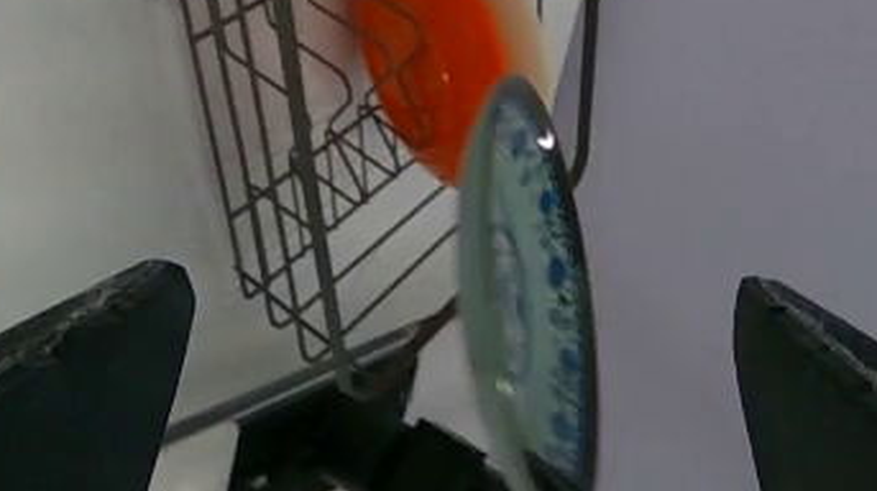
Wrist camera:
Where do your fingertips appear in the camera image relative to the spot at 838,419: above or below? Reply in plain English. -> In the camera image, the fingertips are above the spot at 838,419.
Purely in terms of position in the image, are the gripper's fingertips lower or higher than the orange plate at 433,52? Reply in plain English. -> In the image, the gripper's fingertips appear lower than the orange plate at 433,52.
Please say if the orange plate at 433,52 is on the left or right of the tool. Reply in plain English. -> With the gripper as reference, the orange plate at 433,52 sits to the left.
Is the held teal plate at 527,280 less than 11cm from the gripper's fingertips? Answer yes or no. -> no
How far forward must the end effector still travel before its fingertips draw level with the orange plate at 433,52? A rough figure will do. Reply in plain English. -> Measured along the approach axis, the fingertips are short of the orange plate at 433,52 by 29cm.
